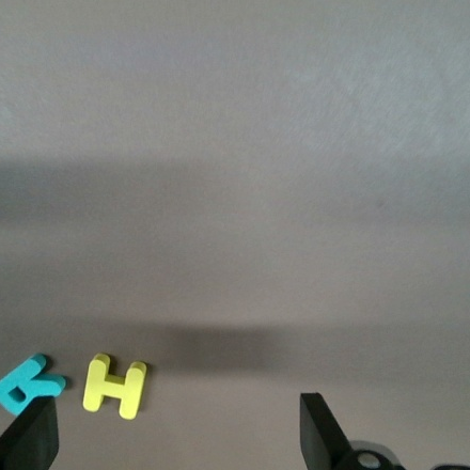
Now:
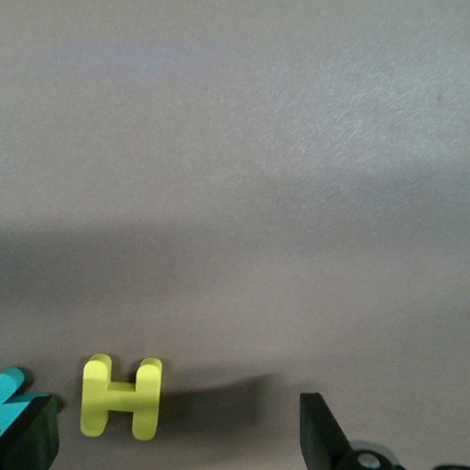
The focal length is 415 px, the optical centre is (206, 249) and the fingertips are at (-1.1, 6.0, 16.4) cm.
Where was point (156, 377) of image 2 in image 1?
[140, 377]
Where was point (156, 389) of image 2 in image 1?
[139, 385]
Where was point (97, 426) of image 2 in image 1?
[95, 405]
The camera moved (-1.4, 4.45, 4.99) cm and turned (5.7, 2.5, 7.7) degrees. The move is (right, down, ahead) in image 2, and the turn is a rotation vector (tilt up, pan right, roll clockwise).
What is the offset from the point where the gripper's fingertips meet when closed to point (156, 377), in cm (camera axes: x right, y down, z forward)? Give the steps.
Same point in image 1: (140, 377)
Lens distortion: small
Without the rotation = (140, 377) rotated by (-5.7, -2.5, -7.7) degrees = (140, 434)
Parallax in y = 434 − 377 = 57 px
Pixels from centre = 434 − 249 = 185 px
Depth = (focal length × move down − pixels from centre × move ahead) ÷ parallax = (415 × 4.45 − 185 × 4.99) ÷ 57 = (1846.75 − 923.15) ÷ 57 = 923.6 ÷ 57 = 16.2 cm
Right of the camera = (x − centre x) × depth ÷ focal length = (156 − 206) × 16.2 ÷ 415 = -2.0 cm
Down from the camera = (y − centre y) × depth ÷ focal length = (377 − 249) × 16.2 ÷ 415 = 5.0 cm
From the fingertips = (right, down, depth) − fingertips = (-2.0, 5.0, 16.2) − (-1.1, 6.0, 16.4) = (-0.9, -1.0, -0.2) cm
Would closing now pinch that exact spot? yes
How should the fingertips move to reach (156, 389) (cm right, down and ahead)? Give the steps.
Same point in image 1: (139, 385)
Lens distortion: small
Without the rotation = (139, 385) rotated by (-5.7, -2.5, -7.7) degrees = (140, 443)
Parallax in y = 443 − 389 = 54 px
Pixels from centre = 443 − 249 = 194 px
Depth = (focal length × move down − pixels from centre × move ahead) ÷ parallax = (415 × 4.45 − 194 × 4.99) ÷ 54 = (1846.75 − 968.06) ÷ 54 = 878.69 ÷ 54 = 16.3 cm
Right of the camera = (x − centre x) × depth ÷ focal length = (156 − 206) × 16.3 ÷ 415 = -2.0 cm
Down from the camera = (y − centre y) × depth ÷ focal length = (389 − 249) × 16.3 ÷ 415 = 5.5 cm
From the fingertips = (right, down, depth) − fingertips = (-2.0, 5.5, 16.3) − (-1.1, 6.0, 16.4) = (-0.9, -0.5, -0.1) cm
Would closing now pinch that exact spot? yes
